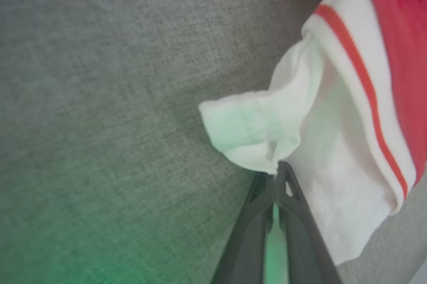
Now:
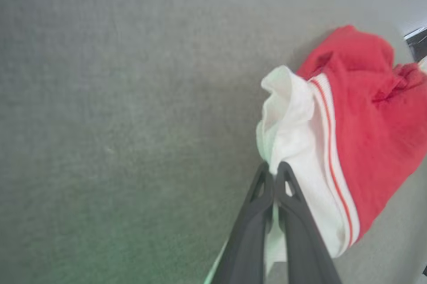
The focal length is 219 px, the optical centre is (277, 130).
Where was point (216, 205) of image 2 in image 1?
[199, 113]
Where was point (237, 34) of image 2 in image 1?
out of view
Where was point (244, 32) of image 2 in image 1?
out of view
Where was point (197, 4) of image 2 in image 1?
out of view
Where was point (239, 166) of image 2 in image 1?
[234, 46]
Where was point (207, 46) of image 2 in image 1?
out of view
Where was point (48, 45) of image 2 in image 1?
out of view
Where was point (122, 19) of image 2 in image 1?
out of view
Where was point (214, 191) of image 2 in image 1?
[192, 90]
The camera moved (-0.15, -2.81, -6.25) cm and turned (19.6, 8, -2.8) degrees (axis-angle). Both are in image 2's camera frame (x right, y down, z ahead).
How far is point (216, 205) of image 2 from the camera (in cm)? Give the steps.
In image 1: (199, 113)
Lens distortion: small
Corrected for the turn = (199, 113) rotated by (-19.6, -8, 2.8) degrees = (158, 186)
Disparity in x = 158 − 216 = -58 px
Pixels from centre = 158 − 277 = -119 px
Depth = (focal length × move right − pixels from centre × move ahead) / disparity = (219 × (-0.15) − (-119) × (-6.25)) / (-58) = (-32.85 − 743.75) / (-58) = -776.6 / (-58) = 13.4 cm
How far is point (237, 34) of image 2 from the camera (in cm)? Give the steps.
In image 1: out of view, so can't triangulate
Estimated depth ≈ 18.0 cm
